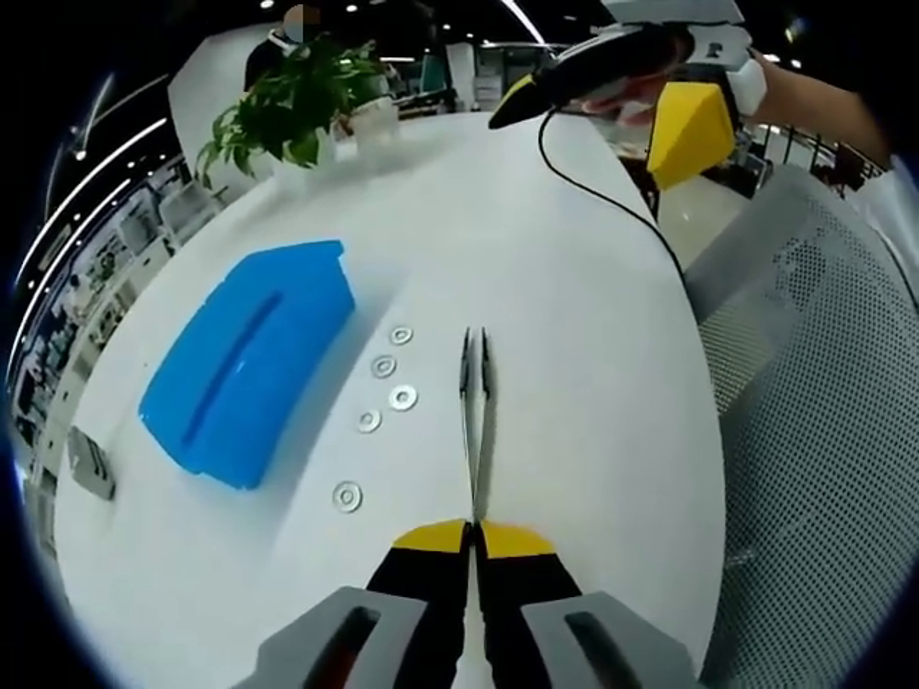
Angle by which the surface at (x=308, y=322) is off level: 86 deg
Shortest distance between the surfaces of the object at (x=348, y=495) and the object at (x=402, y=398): 5 centimetres
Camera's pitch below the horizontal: 49 deg
